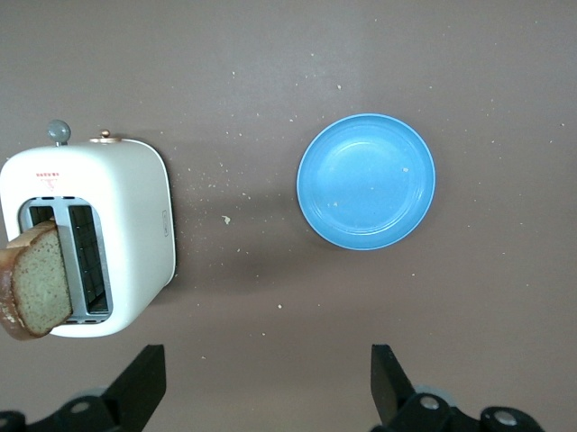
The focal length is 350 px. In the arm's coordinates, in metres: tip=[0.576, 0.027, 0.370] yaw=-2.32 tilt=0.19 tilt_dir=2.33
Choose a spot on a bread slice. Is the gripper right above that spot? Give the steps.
Bread slice: pixel (34, 294)
Where the gripper would land: (286, 192)
Gap right in the picture ≈ -0.246 m
Gap up in the picture ≈ -0.055 m
Picture right, in the arm's axes = (cos(yaw), sin(yaw)) = (cos(-2.32), sin(-2.32)) = (-0.681, -0.732)
Picture up, in the arm's axes = (-sin(yaw), cos(yaw)) = (0.732, -0.681)
Move = gap right * picture right + gap up * picture up = -0.246 * (-0.681, -0.732) + (-0.055) * (0.732, -0.681) = (0.127, 0.218) m
Goal = tip + move = (0.576, 0.027) + (0.127, 0.218) = (0.703, 0.245) m
Distance to move = sqrt(0.127^2 + 0.218^2) = 0.252 m
Lined up (within 0.02 m)? 0.252 >= 0.02, so no
